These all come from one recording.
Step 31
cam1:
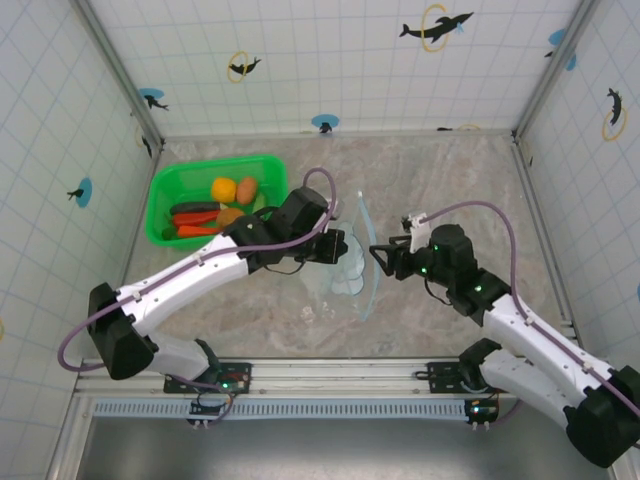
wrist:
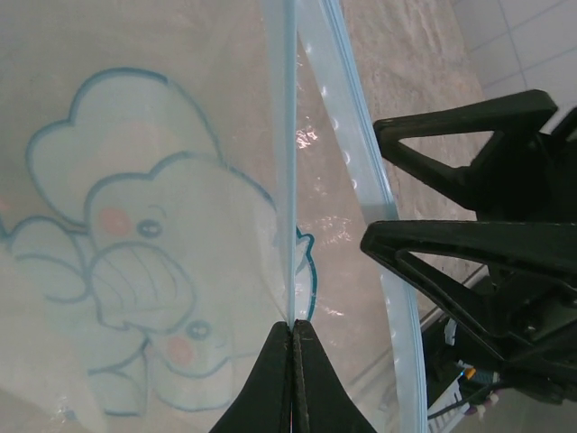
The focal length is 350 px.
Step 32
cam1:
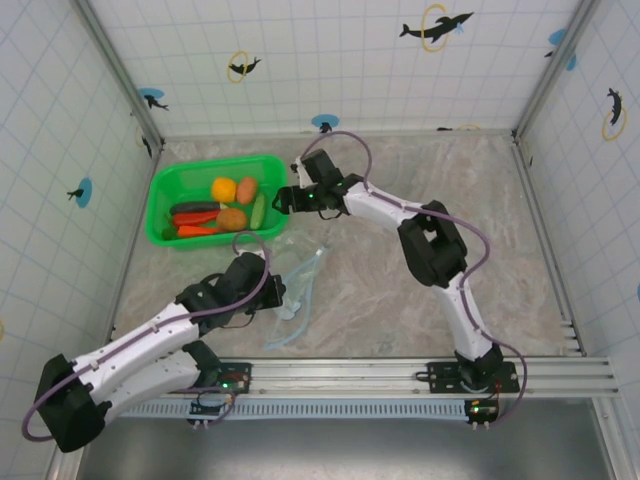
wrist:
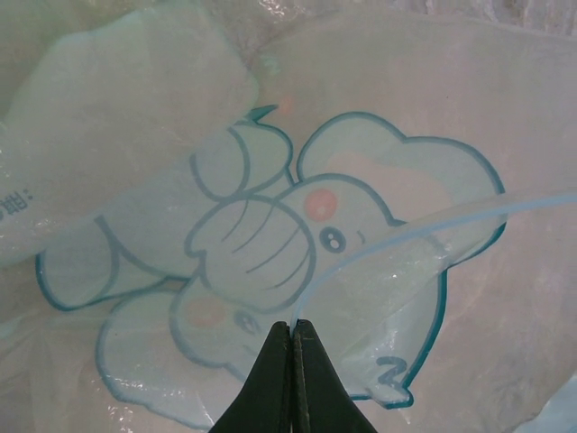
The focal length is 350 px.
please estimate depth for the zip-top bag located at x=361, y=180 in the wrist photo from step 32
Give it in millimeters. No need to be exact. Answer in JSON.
{"value_mm": 234}

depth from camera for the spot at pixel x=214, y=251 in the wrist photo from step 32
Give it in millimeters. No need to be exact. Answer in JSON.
{"value_mm": 196}

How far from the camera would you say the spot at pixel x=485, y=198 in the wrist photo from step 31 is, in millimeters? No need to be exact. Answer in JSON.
{"value_mm": 187}

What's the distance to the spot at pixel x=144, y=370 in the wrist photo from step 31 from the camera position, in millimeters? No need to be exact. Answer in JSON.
{"value_mm": 269}

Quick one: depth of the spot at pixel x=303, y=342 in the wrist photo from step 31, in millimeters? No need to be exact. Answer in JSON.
{"value_mm": 79}

